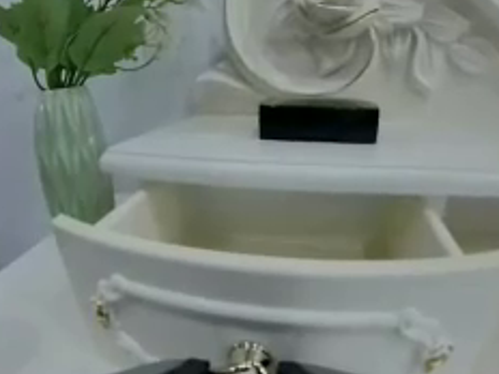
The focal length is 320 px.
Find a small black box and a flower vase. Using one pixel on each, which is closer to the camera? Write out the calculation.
Small black box: at (312, 119), depth ≈ 17.0 cm
Flower vase: at (67, 136), depth ≈ 21.5 cm
Comparison: 17.0 < 21.5
Answer: small black box
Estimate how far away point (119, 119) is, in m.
0.352
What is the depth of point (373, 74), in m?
0.235
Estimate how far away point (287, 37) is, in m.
0.239
